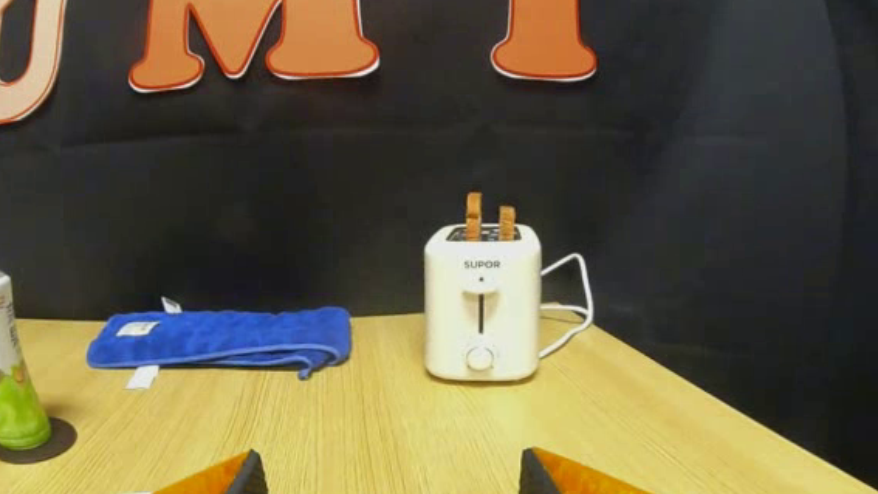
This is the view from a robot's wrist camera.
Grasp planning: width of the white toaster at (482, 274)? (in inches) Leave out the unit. 5.5
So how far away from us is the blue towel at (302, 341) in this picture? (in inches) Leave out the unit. 27.6
